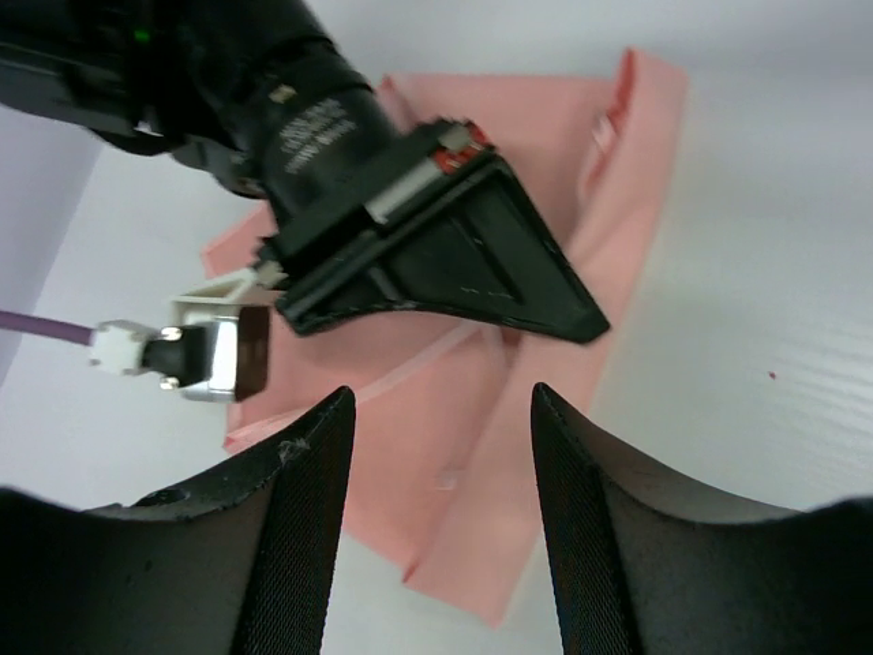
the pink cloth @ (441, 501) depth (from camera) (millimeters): 251
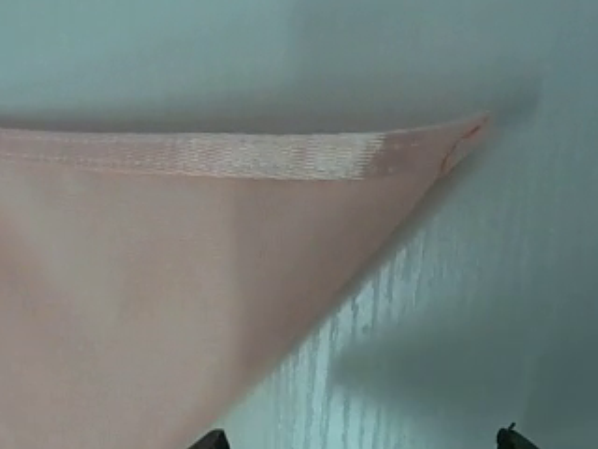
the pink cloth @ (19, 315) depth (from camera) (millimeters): 202
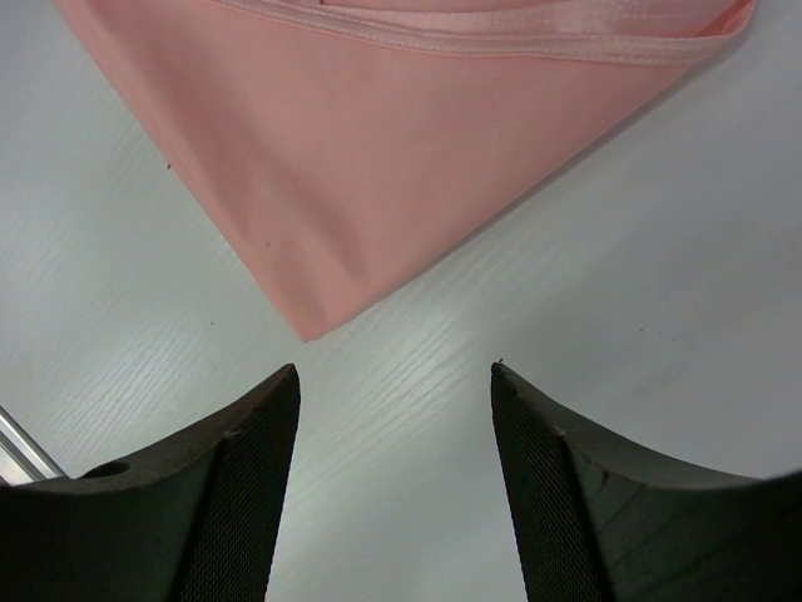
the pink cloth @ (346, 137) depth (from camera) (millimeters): 218
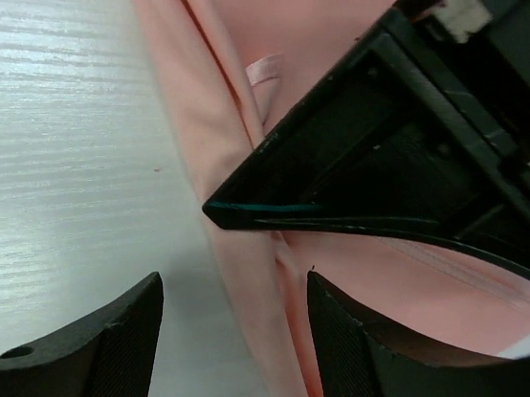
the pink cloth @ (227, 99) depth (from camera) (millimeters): 144
